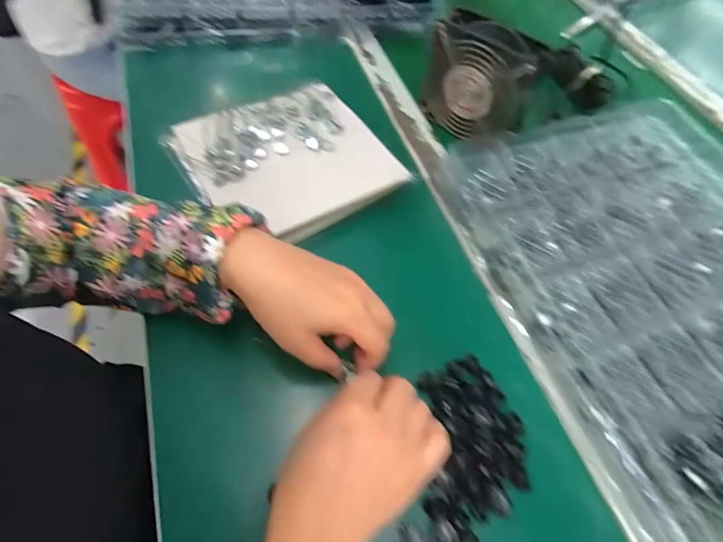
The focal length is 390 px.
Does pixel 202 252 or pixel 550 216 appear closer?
pixel 202 252

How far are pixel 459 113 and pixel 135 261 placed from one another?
1.262 ft

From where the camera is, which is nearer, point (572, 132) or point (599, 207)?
point (599, 207)

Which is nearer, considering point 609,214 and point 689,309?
point 689,309

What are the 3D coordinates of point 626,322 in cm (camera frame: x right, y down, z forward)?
(22.4, 4.4, 32.7)

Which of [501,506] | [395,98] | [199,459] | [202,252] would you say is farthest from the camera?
[395,98]

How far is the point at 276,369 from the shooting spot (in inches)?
13.56

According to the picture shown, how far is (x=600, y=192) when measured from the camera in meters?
0.397

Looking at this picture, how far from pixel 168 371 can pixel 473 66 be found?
42.4 cm

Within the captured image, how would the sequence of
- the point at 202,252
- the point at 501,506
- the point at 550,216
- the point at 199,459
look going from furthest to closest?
the point at 550,216 > the point at 199,459 > the point at 501,506 > the point at 202,252

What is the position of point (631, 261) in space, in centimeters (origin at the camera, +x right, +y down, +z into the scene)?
(25.0, -0.9, 35.9)

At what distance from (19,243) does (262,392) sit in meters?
0.203

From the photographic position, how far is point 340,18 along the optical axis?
1.815 feet

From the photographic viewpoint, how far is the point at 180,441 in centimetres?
31.8

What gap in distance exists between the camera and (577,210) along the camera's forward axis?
37.9 cm

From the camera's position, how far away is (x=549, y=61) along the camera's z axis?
1.934ft

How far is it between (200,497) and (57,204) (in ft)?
0.808

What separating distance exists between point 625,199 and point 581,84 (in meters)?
0.242

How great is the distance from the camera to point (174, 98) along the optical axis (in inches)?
23.24

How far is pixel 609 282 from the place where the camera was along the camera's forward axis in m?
0.345

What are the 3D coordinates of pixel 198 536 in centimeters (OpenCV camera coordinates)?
(-12.3, 20.1, 29.2)

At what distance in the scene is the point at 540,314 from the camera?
0.325 m

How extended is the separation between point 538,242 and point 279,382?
265 millimetres
